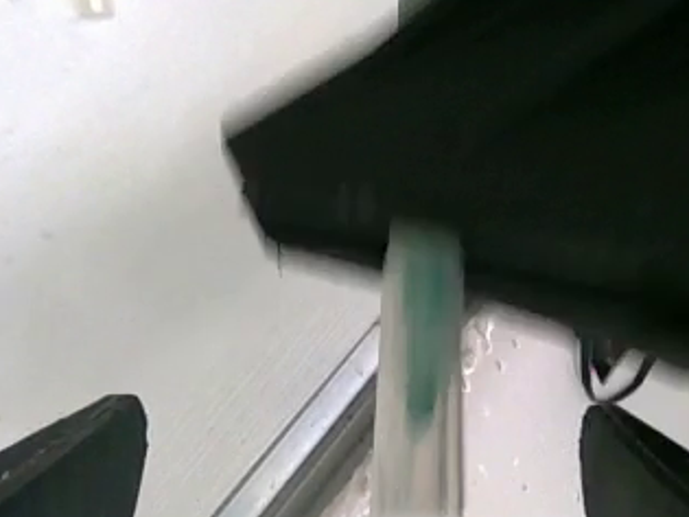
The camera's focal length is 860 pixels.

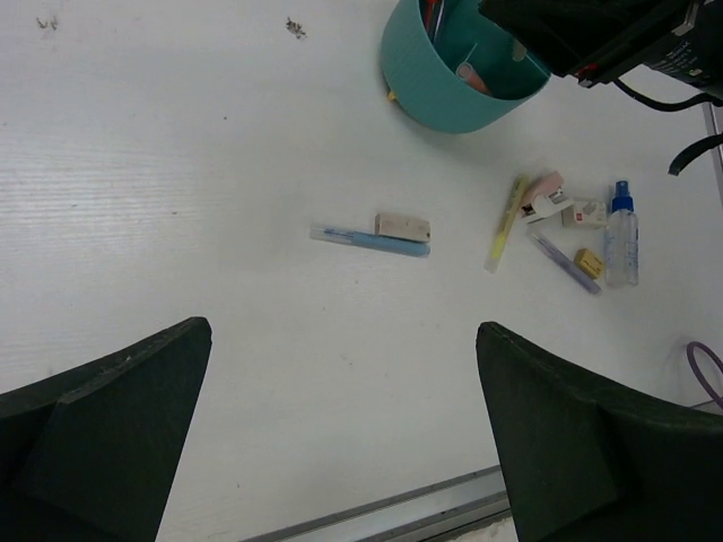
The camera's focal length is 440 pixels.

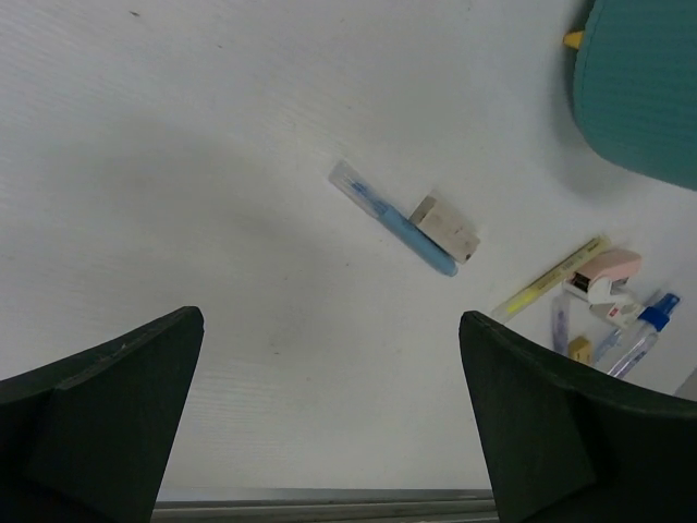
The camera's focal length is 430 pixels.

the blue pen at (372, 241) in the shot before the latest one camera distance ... 15.9 inches
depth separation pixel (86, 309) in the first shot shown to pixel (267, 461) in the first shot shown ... 2.4 inches
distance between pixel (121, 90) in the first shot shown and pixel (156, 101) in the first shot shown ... 0.6 inches
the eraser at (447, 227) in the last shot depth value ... 10.6 inches
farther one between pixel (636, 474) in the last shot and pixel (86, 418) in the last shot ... pixel (86, 418) in the last shot
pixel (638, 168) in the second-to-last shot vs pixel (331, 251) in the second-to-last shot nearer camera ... pixel (331, 251) in the second-to-last shot
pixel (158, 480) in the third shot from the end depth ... 14.5 inches
